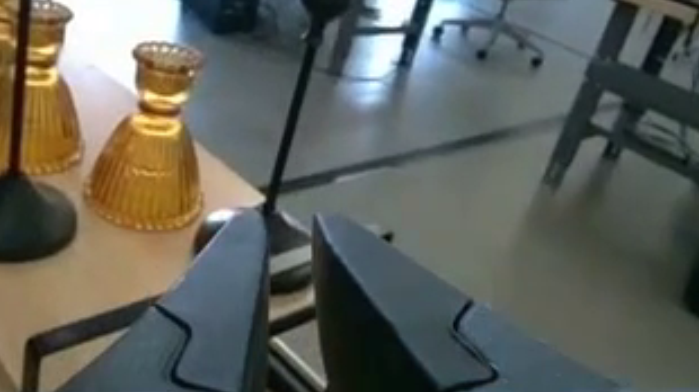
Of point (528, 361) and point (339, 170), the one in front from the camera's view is point (528, 361).
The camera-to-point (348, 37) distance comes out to 3.51 m.
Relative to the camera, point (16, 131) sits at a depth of 0.34 m.
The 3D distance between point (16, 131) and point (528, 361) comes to 0.32 m.
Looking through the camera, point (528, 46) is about 4.25 m away.
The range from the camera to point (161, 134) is 0.40 m.
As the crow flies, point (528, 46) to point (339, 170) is 1.97 m.
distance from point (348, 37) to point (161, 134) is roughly 3.20 m
